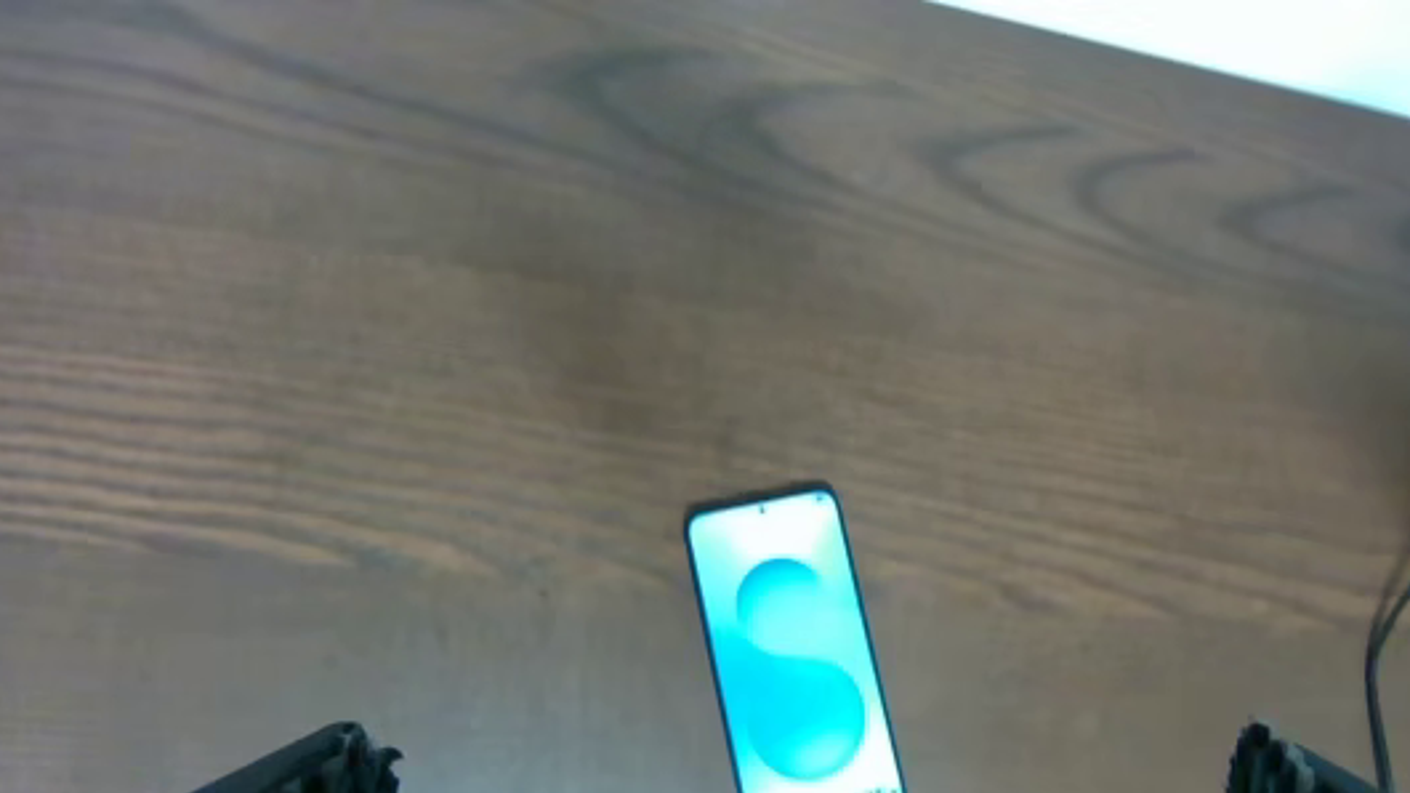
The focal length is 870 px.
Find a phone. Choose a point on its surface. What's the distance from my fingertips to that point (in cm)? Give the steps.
Where the fingertips would meet: at (810, 786), depth: about 9.5 cm
Phone: at (815, 759), depth: about 39.0 cm
Forward = object depth - fingertip depth = 39.0 - 9.5 = 29.5 cm
Right of the fingertips: about -0.1 cm
Down from the fingertips: about 9.2 cm
Distance = sqrt(forward^2 + right^2 + down^2) = sqrt(29.5^2 + (-0.1)^2 + 9.2^2) = 30.9 cm
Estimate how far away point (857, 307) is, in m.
0.451
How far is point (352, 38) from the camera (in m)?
0.413
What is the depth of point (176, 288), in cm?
37.1
